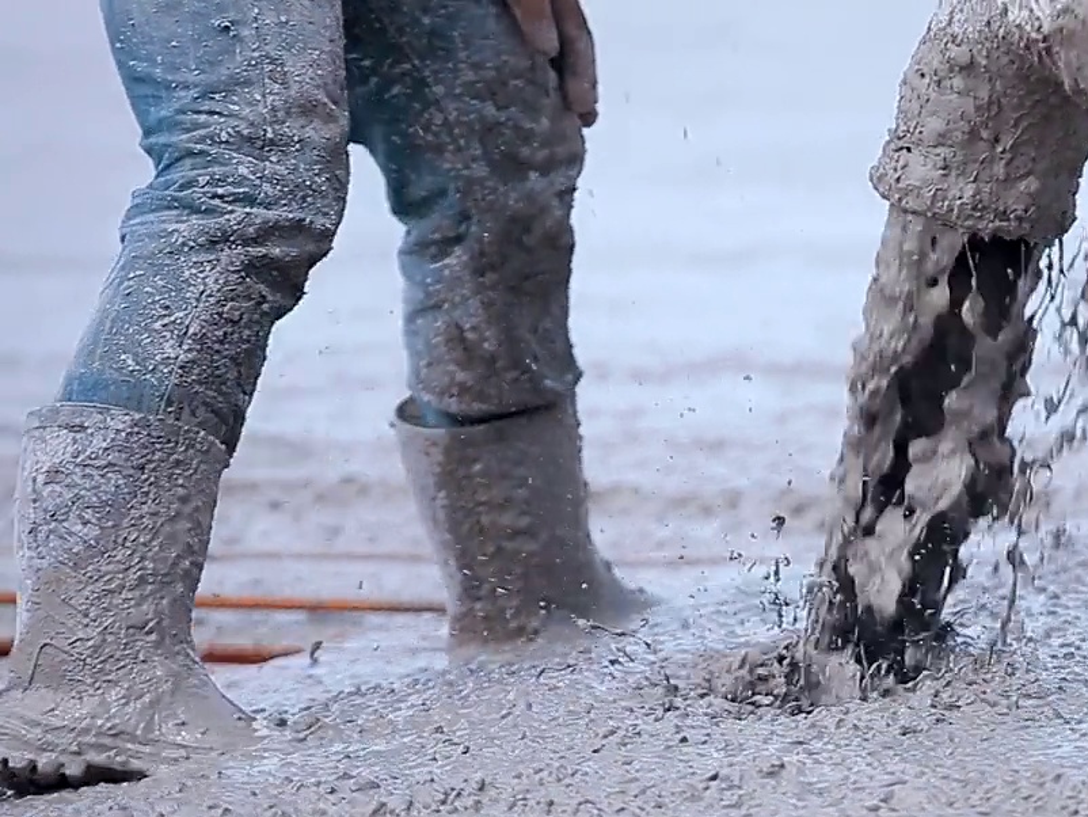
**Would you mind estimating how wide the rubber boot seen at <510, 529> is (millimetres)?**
149 millimetres.

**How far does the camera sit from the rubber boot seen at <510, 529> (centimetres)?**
293.3 centimetres.

